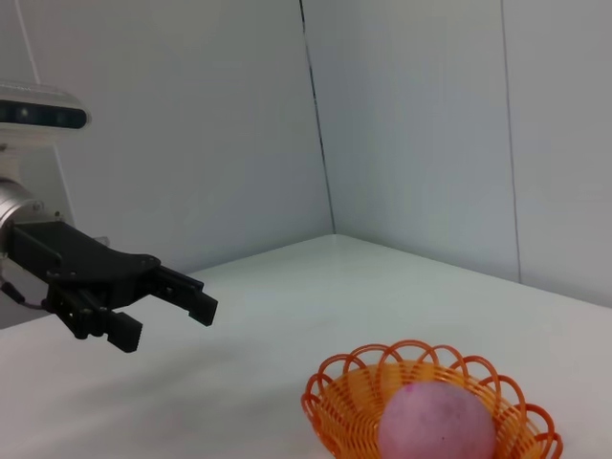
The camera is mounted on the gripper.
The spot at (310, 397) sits 0.390 m from the camera.
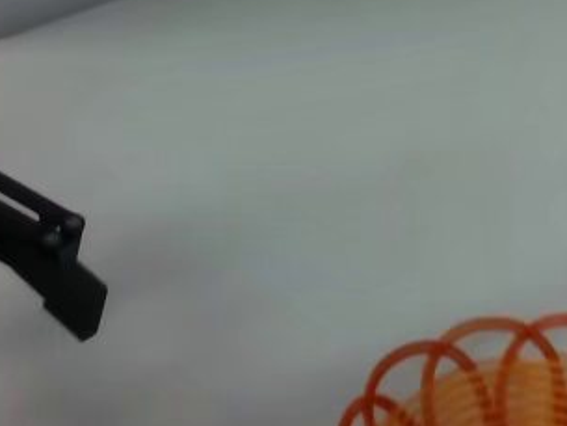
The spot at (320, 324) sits 0.464 m from the camera.
